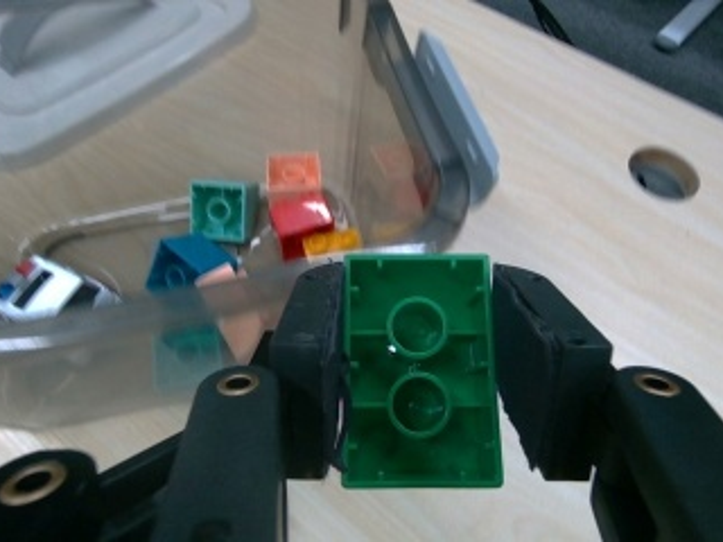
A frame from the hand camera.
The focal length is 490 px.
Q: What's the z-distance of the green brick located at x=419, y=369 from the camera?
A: 3.7 in
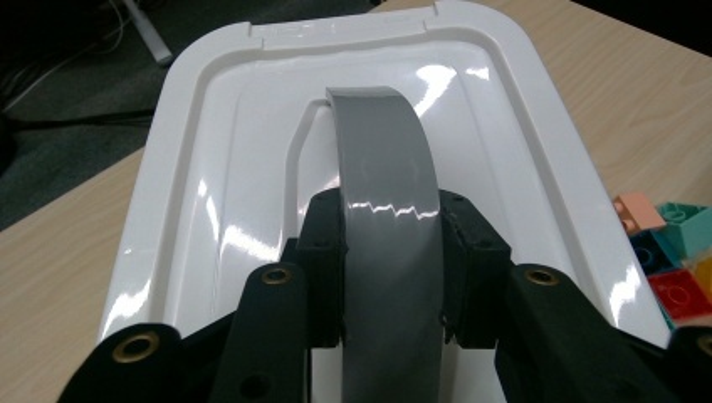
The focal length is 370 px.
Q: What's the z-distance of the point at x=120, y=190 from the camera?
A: 15.0 in
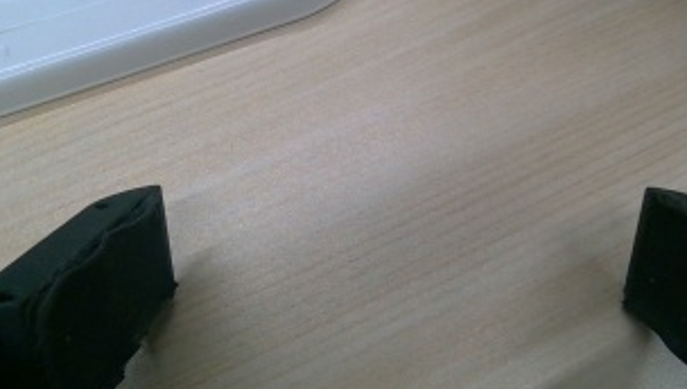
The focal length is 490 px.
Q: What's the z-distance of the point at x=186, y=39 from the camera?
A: 4.8 in
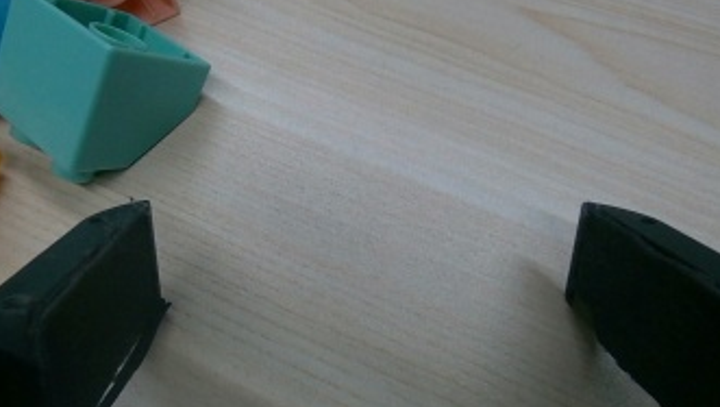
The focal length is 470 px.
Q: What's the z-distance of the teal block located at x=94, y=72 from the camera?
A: 3.5 in
